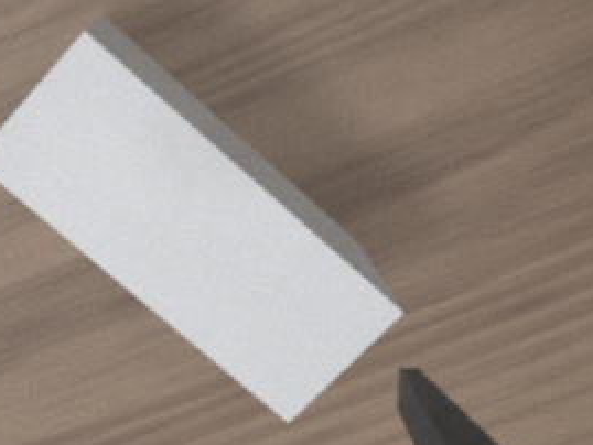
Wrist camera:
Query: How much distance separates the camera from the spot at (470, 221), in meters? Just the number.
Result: 0.311
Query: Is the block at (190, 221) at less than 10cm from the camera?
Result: no
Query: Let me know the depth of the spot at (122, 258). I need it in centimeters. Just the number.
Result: 23.8
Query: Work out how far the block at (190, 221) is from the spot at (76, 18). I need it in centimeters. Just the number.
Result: 8.2
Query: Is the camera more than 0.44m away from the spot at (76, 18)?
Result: no
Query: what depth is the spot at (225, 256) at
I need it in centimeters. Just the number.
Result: 24.2
